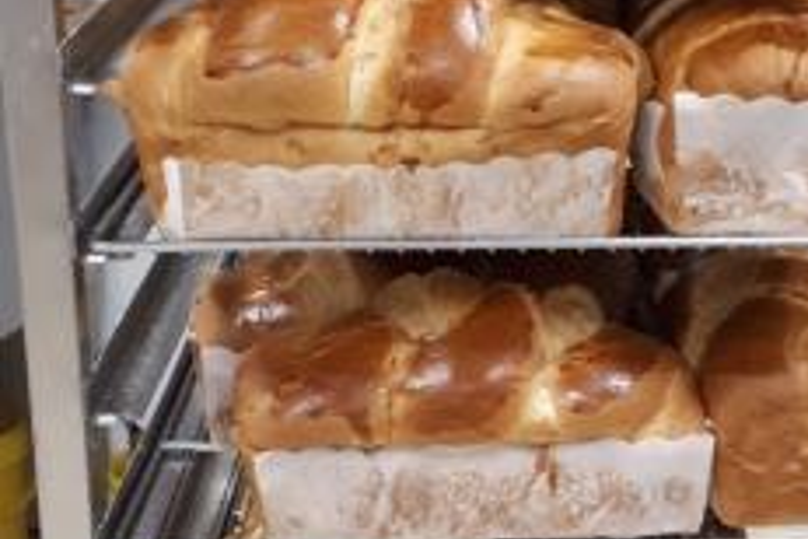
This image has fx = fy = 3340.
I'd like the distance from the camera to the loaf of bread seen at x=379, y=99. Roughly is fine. 62 in.
